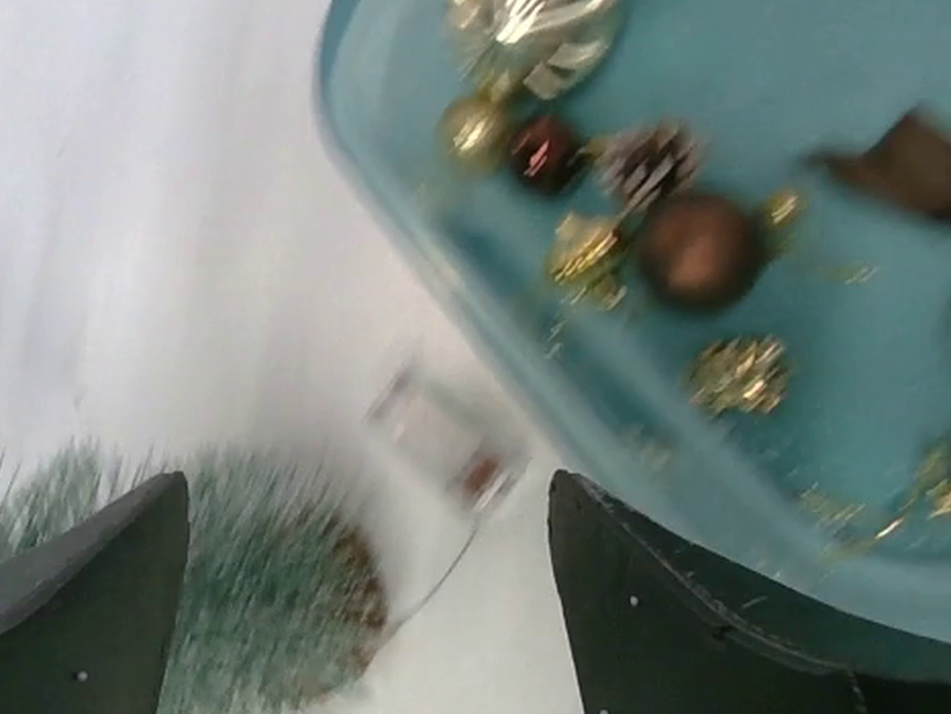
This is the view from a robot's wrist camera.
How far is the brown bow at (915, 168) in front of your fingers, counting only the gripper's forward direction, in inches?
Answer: 6.0 in
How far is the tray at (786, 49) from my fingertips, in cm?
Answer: 27.7 cm
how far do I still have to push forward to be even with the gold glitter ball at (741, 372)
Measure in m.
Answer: 0.116 m
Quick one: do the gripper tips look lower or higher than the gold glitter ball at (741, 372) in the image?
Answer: lower
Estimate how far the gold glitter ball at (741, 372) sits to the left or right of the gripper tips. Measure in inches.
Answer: right by 5.6 in
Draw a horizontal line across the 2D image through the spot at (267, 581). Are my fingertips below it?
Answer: no
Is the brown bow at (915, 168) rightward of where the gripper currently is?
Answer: yes
